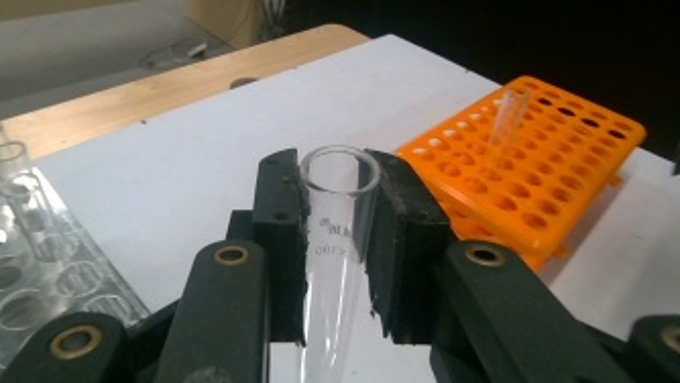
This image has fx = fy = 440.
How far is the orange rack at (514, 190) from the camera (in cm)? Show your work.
True size ≈ 12.5 cm
Edges: (457, 114), (586, 207)
Size in the image = sqrt((586 - 457)^2 + (207 - 114)^2) = 159 px
Distance from the camera = focal length * true size / size in the image = 440 * 12.5 / 159 = 34.6 cm
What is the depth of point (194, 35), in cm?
216.4
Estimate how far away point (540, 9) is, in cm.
100.5
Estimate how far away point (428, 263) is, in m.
0.082
